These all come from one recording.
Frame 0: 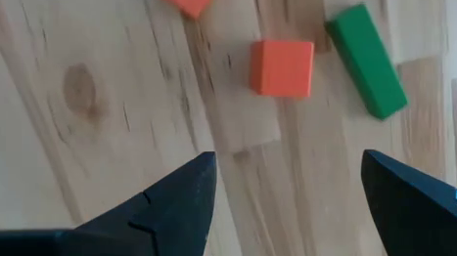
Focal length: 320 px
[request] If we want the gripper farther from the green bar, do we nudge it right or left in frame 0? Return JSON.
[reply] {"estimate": "left"}
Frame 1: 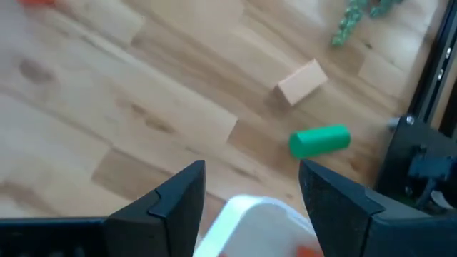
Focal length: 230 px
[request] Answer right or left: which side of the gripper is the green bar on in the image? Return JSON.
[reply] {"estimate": "right"}
